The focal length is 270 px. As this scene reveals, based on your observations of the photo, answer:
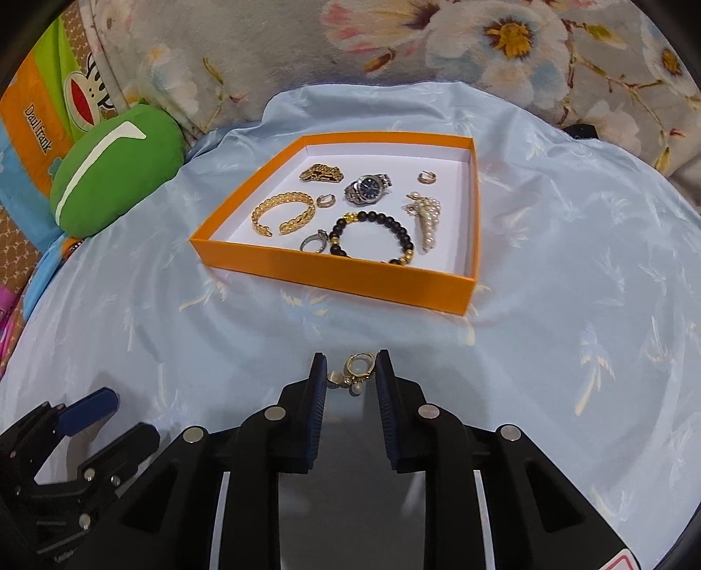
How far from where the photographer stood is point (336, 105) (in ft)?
1.028

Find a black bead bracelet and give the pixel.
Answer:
(373,236)

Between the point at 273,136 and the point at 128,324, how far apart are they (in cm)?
33.0

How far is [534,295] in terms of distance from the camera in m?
0.143

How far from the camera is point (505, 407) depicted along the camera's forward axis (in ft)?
0.356

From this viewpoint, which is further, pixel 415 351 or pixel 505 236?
pixel 505 236

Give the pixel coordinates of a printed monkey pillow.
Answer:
(52,109)

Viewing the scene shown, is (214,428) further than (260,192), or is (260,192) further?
(260,192)

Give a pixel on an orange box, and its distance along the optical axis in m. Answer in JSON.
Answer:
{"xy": [332, 276], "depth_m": 0.156}

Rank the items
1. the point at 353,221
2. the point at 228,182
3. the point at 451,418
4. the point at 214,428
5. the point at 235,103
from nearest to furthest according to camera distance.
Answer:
the point at 451,418, the point at 214,428, the point at 353,221, the point at 228,182, the point at 235,103

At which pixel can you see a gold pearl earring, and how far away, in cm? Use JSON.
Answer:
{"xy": [357, 371], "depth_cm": 13.1}

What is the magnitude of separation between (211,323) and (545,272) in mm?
231

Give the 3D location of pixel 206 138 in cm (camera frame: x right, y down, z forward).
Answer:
(-30.3, -32.5, 43.5)

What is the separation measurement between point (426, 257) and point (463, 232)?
0.040m

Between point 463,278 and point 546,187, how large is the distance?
0.575ft

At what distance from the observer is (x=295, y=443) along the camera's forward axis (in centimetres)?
6.9

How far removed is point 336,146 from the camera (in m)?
0.293

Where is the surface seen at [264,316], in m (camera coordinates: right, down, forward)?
(-0.055, 0.014, 0.164)

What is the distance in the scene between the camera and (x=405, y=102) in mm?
285

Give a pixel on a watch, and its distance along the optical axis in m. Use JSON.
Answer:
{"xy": [366, 188], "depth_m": 0.217}

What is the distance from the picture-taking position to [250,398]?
13.0 centimetres

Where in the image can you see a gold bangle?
(284, 214)

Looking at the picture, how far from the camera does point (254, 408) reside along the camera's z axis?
0.414ft
